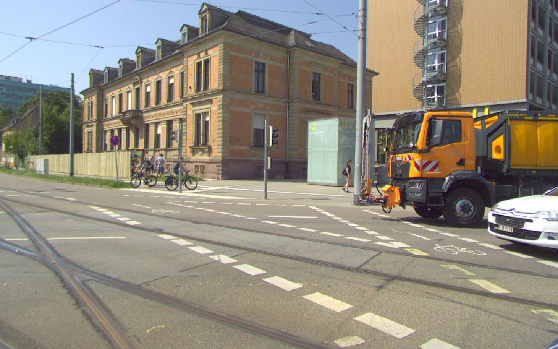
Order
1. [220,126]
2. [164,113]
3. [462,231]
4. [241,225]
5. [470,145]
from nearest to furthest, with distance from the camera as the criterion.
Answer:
[241,225] < [462,231] < [470,145] < [220,126] < [164,113]

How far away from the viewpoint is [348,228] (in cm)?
917

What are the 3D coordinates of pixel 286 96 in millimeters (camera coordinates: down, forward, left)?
(-6467, 32469, -588)

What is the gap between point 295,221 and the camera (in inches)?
389

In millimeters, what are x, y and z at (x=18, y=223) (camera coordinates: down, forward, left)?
(1084, 8238, 5946)

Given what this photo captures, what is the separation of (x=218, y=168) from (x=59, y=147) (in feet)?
149

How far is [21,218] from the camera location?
8.78m

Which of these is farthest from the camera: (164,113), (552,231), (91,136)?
(91,136)

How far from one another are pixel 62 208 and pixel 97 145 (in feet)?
141

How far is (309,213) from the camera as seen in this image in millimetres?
11892

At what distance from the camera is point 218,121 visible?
2833 centimetres

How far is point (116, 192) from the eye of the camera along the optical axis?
17.4m

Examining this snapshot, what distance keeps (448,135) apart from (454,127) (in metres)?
0.29

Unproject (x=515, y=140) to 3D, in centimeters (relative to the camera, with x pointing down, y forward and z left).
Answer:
(-87, 1050, -619)

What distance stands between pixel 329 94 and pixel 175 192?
2103cm

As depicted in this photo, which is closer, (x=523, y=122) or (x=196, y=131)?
(x=523, y=122)

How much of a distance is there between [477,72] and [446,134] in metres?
35.0

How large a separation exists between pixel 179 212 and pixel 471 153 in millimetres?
8010

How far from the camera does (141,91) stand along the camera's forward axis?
40.4 m

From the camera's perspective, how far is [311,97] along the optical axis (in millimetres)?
33639

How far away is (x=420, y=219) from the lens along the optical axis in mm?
11291

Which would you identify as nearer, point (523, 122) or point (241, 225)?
point (241, 225)

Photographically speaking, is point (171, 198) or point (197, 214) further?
point (171, 198)
